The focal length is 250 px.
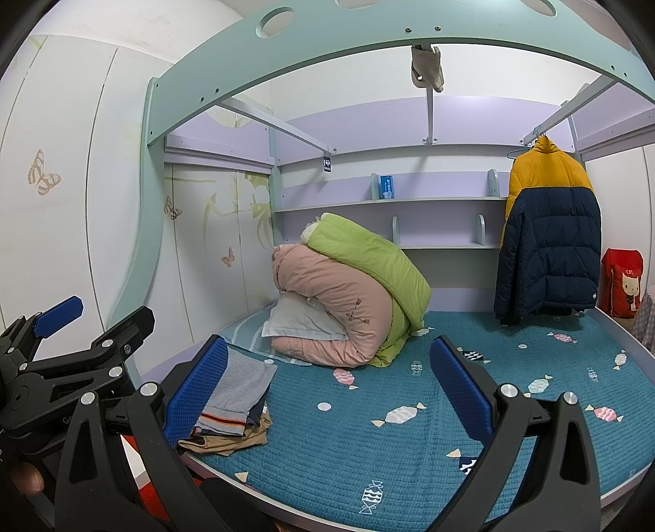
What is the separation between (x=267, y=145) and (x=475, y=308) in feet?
4.824

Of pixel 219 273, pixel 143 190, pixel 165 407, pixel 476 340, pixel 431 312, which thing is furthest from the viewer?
pixel 431 312

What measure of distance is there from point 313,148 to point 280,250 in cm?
67.8

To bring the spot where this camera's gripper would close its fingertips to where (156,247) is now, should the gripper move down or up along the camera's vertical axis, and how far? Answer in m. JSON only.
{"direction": "up", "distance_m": 0.109}

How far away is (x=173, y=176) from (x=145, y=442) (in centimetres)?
104.2

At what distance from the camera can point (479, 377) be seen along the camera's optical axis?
7.5 centimetres

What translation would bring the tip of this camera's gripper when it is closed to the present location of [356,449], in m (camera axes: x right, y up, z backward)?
(0.072, -0.411, -0.372)

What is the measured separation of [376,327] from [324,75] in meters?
1.434

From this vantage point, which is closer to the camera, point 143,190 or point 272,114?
point 143,190

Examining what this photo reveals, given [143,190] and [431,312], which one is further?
[431,312]

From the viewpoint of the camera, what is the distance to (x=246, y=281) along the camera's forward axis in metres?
1.246

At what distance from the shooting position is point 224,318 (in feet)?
3.623

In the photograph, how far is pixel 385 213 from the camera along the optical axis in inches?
48.10

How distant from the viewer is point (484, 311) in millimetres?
1137

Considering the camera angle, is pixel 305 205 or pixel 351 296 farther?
pixel 305 205

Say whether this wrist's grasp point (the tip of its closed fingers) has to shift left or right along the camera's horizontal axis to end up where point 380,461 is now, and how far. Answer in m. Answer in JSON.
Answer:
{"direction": "right", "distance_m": 0.124}

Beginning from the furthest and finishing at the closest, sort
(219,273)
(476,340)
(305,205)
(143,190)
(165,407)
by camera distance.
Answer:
1. (305,205)
2. (219,273)
3. (476,340)
4. (143,190)
5. (165,407)

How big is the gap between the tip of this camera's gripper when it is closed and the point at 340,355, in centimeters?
75.9

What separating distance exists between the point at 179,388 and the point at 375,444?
618 millimetres

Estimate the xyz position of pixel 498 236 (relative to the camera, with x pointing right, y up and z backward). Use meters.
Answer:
(0.813, 0.149, -0.996)

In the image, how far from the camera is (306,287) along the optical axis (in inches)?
36.44

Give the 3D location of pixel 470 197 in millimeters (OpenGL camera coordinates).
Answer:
(648, 318, -981)

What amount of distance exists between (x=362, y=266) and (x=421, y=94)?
0.992 meters

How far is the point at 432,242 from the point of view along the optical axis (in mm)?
1155

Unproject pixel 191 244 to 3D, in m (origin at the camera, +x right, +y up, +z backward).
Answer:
(-0.553, 0.097, -0.933)

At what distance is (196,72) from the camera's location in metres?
0.508

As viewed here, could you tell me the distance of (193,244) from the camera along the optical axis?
944 millimetres
